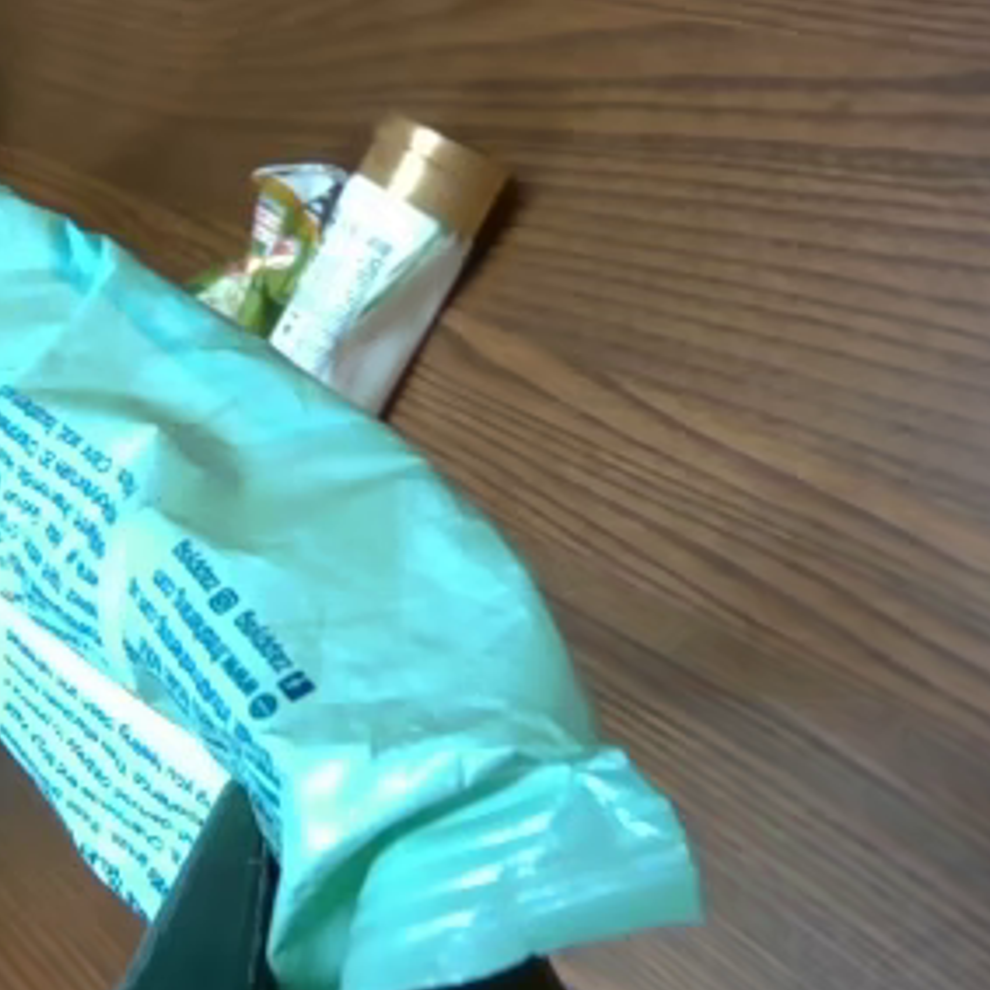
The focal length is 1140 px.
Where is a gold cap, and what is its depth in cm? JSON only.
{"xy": [439, 176], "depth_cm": 38.0}
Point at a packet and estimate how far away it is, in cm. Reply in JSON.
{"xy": [229, 599], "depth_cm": 8.6}
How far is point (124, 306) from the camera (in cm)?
11.5
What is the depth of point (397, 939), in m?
0.068
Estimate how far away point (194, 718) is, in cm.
8.7
